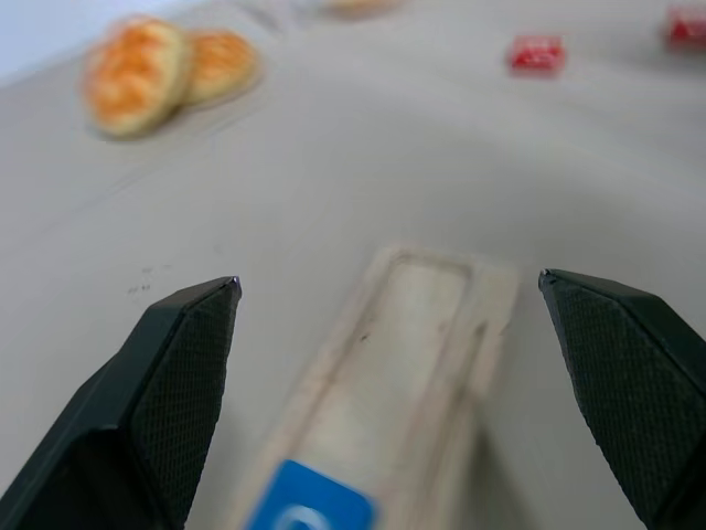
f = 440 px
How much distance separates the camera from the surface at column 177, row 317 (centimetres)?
Maybe 7.3 cm.
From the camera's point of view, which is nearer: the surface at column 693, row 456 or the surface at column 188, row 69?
The surface at column 693, row 456 is the nearer one.
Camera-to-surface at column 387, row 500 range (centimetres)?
The depth is 11.9 cm.
